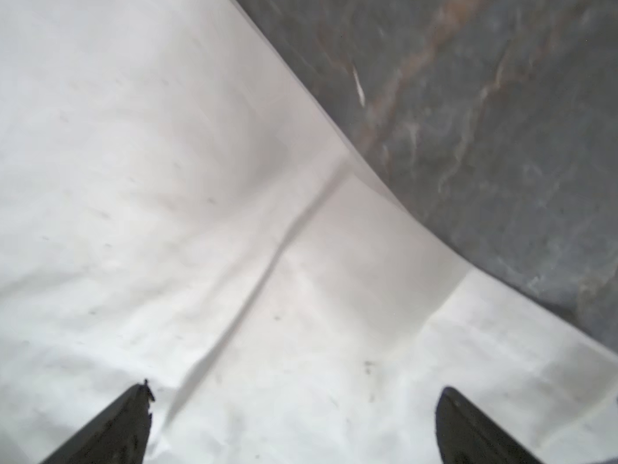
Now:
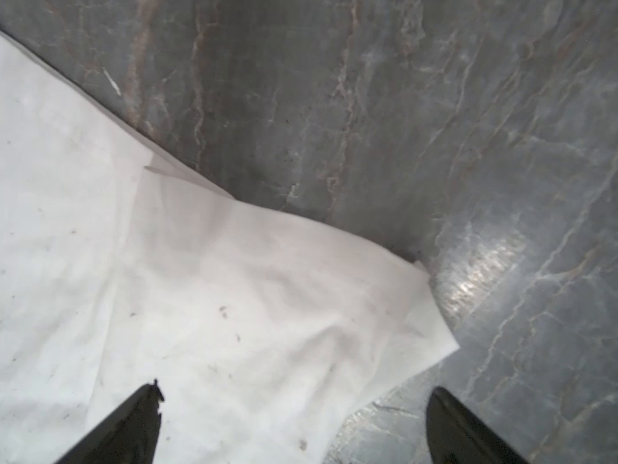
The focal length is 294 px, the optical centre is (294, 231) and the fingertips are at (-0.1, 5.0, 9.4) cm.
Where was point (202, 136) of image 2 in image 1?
[448, 187]
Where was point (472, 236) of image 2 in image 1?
out of view
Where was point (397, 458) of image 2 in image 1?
out of view
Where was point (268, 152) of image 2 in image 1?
[522, 233]
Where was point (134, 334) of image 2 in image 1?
[271, 338]
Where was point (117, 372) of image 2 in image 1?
[239, 374]
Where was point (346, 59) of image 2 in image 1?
out of view
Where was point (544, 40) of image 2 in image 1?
out of view
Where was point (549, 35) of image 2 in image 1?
out of view
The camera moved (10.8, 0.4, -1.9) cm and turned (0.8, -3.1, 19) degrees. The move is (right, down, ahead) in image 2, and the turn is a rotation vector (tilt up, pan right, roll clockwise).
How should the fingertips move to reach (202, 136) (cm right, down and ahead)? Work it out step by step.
Match in image 1: (448, 187)
Lens distortion: small
Without the rotation = (448, 187) rotated by (-0.8, 3.1, -19) degrees = (445, 138)
Disparity in x = 445 − 202 = 243 px
Pixels from centre = 445 − 294 = 151 px
Depth = (focal length × move right − pixels from centre × move ahead) ÷ disparity = (294 × 10.8 − 151 × (-1.9)) ÷ 243 = (3175.2 − (-286.9)) ÷ 243 = 3462.1 ÷ 243 = 14.2 cm
Right of the camera ≈ -4.5 cm
Down from the camera ≈ -4.3 cm
From the fingertips = (right, down, depth) − fingertips = (-4.5, -4.3, 14.2) − (-0.1, 5.0, 9.4) = (-4.4, -9.3, 4.8) cm
Would closing now pinch that exact spot? no
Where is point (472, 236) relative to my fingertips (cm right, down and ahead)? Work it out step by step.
Match in image 1: out of view, so can't triangulate
Depth ≈ 12.1 cm
Right of the camera = (x − centre x) × depth ÷ focal length = (472 − 294) × 12.1 ÷ 294 = 7.3 cm
Down from the camera = (y − centre y) × depth ÷ focal length = (236 − 231) × 12.1 ÷ 294 = 0.2 cm
From the fingertips = (right, down, depth) − fingertips = (7.3, 0.2, 12.1) − (-0.1, 5.0, 9.4) = (7.4, -4.8, 2.7) cm
Would closing now pinch that exact spot? no
